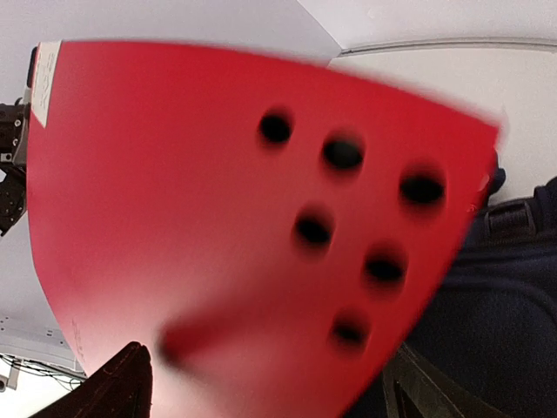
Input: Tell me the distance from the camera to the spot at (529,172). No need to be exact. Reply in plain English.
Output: Depth: 207 millimeters.
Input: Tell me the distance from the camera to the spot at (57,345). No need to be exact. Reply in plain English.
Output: Depth: 376 millimeters.
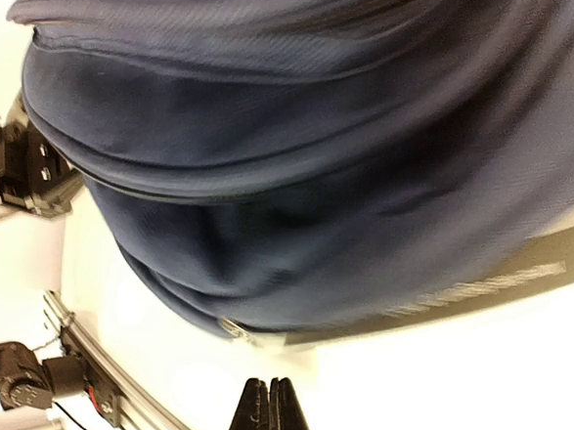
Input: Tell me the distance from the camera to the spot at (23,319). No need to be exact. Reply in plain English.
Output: Depth: 464 millimeters.
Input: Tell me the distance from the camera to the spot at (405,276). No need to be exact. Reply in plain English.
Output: Depth: 140 millimeters.
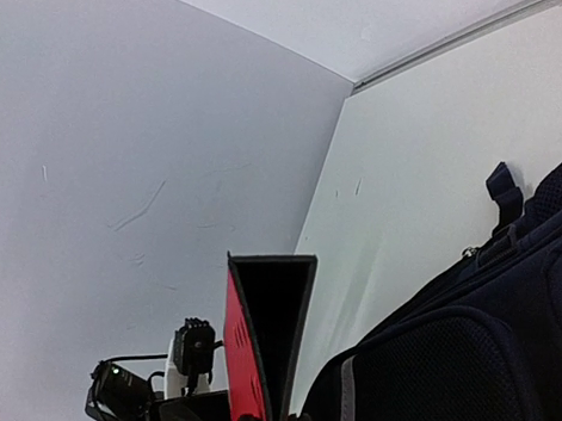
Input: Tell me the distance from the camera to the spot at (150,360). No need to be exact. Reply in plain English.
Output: Depth: 656 millimeters.
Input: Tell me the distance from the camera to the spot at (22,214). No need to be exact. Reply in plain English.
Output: Depth: 589 millimeters.
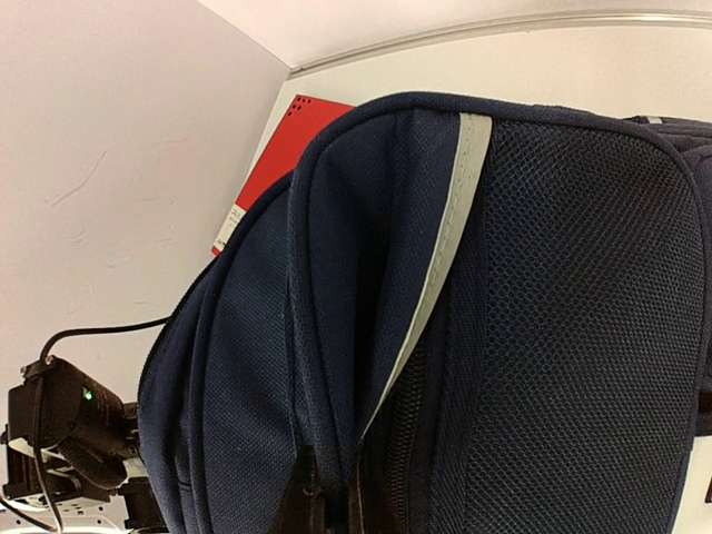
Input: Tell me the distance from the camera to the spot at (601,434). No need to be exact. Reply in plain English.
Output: Depth: 101 millimeters.
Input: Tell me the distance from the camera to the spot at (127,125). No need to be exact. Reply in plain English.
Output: Depth: 511 millimeters.
